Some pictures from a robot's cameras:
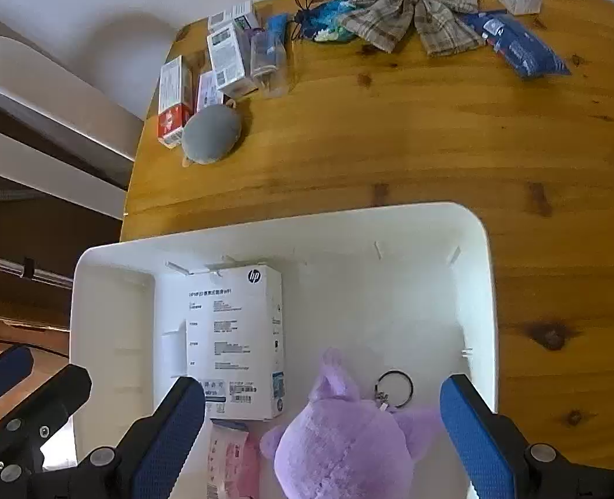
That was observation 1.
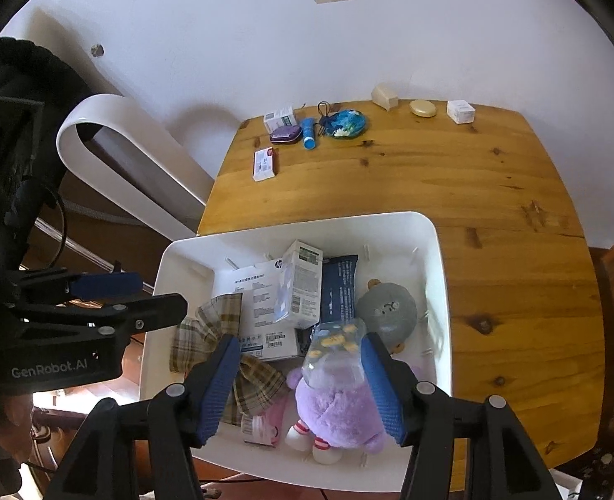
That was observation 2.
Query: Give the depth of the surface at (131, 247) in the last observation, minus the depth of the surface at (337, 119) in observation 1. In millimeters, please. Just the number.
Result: 357
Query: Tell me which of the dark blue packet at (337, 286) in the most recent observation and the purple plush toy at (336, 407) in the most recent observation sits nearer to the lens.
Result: purple plush toy
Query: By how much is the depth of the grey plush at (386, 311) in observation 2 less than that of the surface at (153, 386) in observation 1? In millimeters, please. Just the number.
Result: 62
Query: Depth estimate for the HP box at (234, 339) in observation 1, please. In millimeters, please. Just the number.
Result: 253
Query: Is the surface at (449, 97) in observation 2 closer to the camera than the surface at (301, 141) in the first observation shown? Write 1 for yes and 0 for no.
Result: 0
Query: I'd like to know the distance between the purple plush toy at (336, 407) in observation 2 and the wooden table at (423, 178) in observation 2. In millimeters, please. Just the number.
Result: 319
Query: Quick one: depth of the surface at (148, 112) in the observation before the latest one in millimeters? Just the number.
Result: 411
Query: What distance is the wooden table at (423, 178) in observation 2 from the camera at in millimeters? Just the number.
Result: 341
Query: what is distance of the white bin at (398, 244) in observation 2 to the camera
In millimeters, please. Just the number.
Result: 264
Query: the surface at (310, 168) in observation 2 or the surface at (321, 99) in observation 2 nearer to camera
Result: surface at (310, 168) in observation 2
